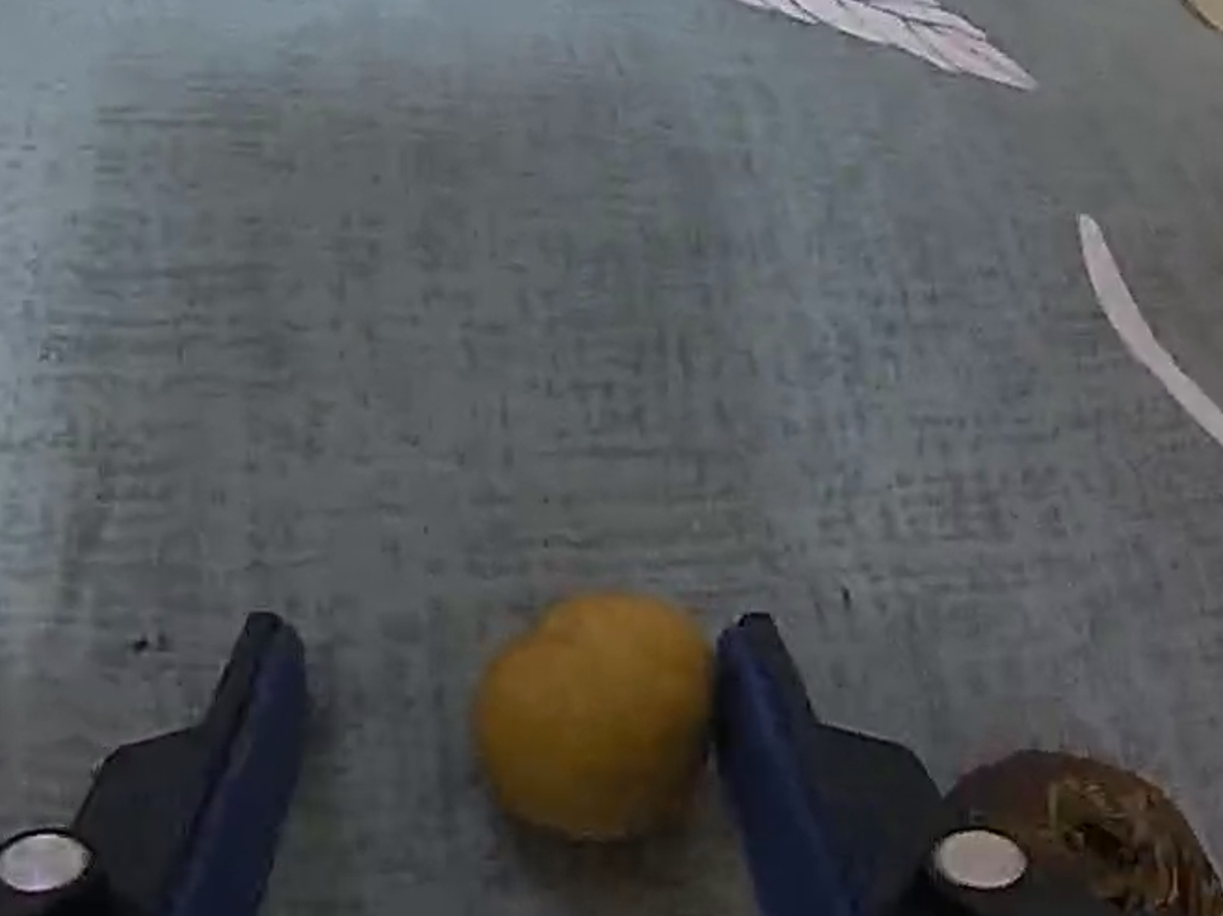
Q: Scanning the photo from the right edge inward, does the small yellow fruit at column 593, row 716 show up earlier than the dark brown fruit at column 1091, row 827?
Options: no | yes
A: no
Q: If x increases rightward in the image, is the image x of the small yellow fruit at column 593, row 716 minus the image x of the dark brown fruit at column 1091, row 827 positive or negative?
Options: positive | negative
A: negative
